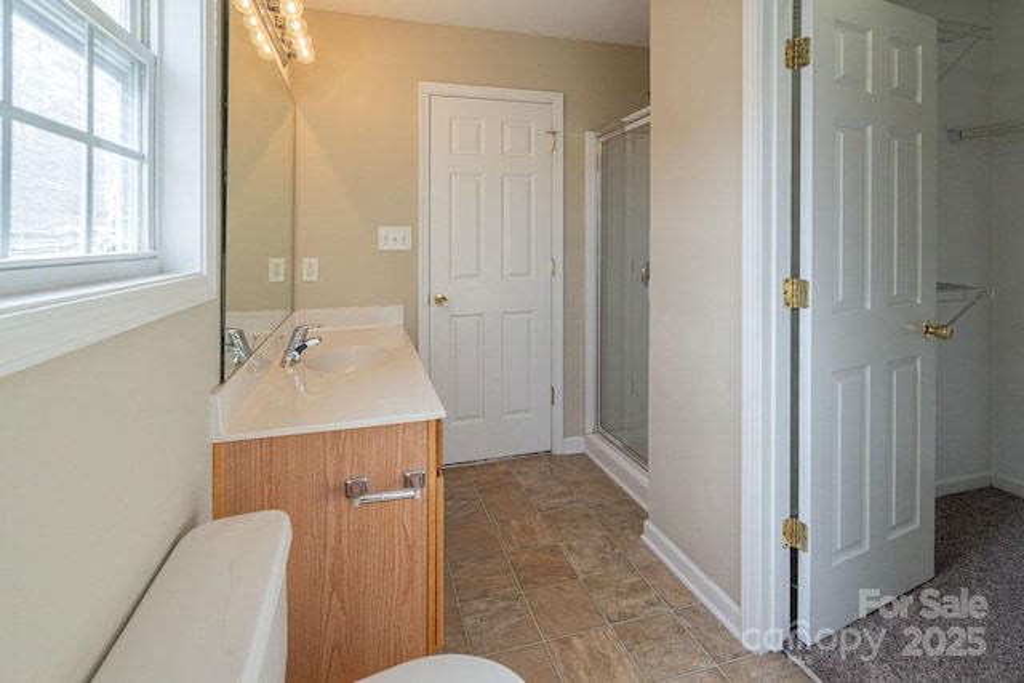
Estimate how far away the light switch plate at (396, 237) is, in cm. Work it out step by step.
Edge pixels: (377, 238), (412, 238)
Real span ≈ 18.7 cm
Span in pixels = 412 - 377 = 35 px
Focal length ≈ 510 px
Depth = focal length × real span / span in pixels = 510 × 18.7 / 35 = 272.5 cm
